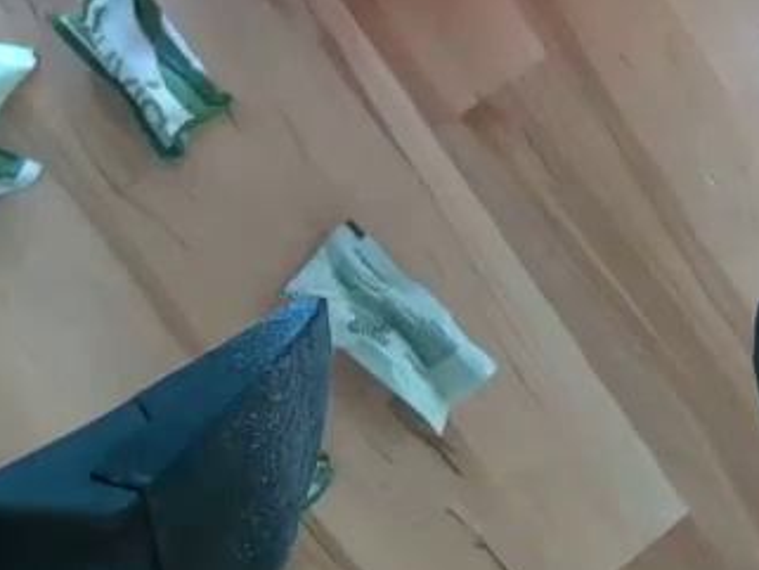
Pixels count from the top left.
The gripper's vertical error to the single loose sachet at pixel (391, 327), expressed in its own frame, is 5.8 cm down.
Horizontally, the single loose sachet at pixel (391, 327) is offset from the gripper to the left.
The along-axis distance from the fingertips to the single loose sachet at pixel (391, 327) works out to 10.0 cm.
